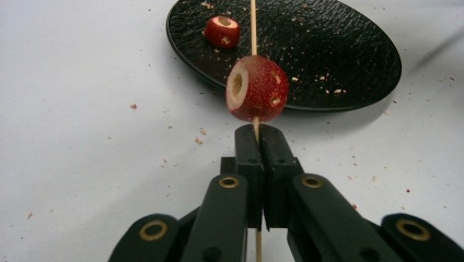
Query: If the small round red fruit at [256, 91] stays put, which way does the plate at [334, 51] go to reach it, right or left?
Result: left
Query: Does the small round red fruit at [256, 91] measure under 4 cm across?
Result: Yes.
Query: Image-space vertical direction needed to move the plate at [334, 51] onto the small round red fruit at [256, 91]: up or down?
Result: down
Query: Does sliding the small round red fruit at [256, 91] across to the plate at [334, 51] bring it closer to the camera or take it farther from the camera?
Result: farther
